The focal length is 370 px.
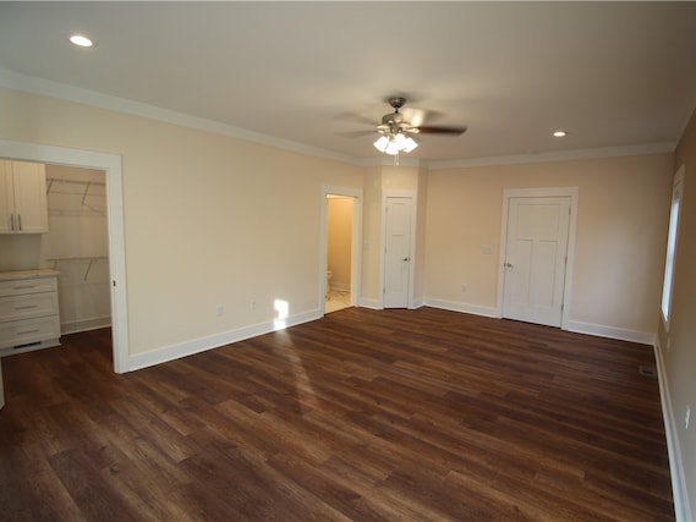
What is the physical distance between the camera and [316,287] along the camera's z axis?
588 cm

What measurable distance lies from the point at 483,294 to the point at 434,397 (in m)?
3.36

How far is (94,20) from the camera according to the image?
85.5 inches

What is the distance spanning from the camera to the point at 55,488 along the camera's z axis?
2.24m

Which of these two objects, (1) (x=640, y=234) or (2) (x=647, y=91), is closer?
(2) (x=647, y=91)

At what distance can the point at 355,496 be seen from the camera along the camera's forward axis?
2148 mm

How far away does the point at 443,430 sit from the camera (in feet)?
9.21

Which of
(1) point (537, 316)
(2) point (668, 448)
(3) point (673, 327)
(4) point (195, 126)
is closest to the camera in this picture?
(2) point (668, 448)

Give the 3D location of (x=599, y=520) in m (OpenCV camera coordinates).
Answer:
(1.37, 1.41, 1.95)

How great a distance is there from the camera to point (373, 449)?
2590 millimetres

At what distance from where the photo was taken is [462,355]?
14.4ft

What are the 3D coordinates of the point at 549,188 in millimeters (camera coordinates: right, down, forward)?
(3067, -1094, 5467)

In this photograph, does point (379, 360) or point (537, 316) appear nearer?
point (379, 360)

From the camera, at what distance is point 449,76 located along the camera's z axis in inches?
108

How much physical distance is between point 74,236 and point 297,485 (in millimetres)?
4766

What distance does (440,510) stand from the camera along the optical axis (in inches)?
80.2

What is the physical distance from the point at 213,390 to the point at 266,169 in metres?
2.82

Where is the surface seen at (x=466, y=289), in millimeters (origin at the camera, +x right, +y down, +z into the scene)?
(2099, 496, 6416)

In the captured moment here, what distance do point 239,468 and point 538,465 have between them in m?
1.97

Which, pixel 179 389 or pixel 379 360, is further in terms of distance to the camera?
pixel 379 360

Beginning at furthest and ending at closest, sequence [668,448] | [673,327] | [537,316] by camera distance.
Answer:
[537,316] > [673,327] > [668,448]

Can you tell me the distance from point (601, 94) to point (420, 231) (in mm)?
3846

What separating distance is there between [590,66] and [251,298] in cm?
427
